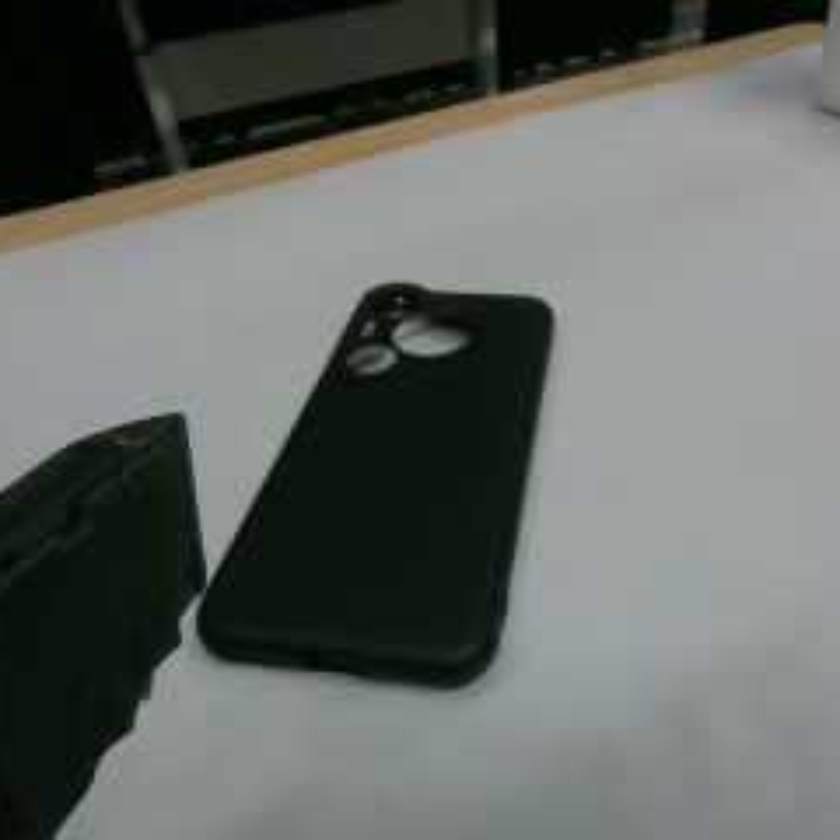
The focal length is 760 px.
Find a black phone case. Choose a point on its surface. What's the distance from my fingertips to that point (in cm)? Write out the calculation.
Where the fingertips would meet: at (565, 471), depth ≈ 11.4 cm
Black phone case: at (362, 575), depth ≈ 19.7 cm
Forward = object depth - fingertip depth = 19.7 - 11.4 = 8.3 cm
Right of the fingertips ≈ -4.5 cm
Down from the fingertips ≈ 3.3 cm
Distance = √(forward² + right² + down²) = √(8.3² + (-4.5)² + 3.3²) = 10.0 cm
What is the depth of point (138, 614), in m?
0.077
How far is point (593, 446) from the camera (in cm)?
24.6
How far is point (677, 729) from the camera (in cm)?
17.3
